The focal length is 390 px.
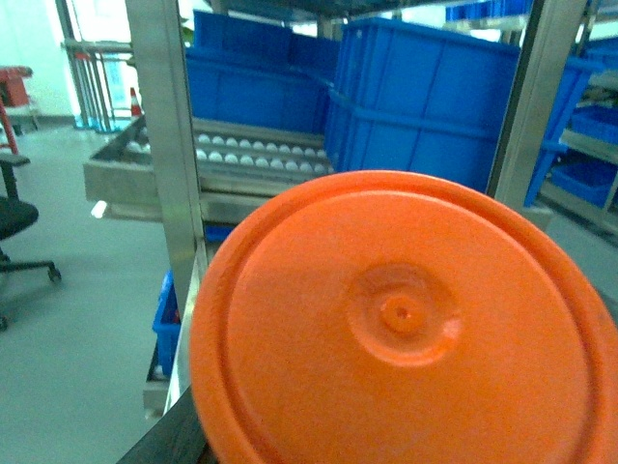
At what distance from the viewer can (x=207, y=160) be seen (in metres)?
0.893

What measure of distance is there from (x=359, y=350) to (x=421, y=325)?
0.012 meters

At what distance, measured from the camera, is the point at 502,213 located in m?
0.073

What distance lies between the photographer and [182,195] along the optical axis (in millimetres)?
659

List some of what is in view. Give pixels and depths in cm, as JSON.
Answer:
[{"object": "capacitor", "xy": [406, 329], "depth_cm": 6.9}]

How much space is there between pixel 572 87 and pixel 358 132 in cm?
44.0

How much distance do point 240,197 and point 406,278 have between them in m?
0.660

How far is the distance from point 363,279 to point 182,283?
71.4cm

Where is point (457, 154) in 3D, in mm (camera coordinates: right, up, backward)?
(295, 183, -808)

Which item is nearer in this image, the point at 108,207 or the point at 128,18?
the point at 128,18

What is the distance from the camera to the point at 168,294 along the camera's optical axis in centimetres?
103.0

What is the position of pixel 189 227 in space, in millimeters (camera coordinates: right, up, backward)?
(-223, 25, -689)

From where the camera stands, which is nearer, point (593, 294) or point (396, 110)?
point (593, 294)

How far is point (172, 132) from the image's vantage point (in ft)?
1.986

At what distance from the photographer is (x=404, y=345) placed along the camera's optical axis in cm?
6.9

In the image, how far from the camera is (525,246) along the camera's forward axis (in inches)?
2.82

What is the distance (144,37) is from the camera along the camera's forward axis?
0.542 metres
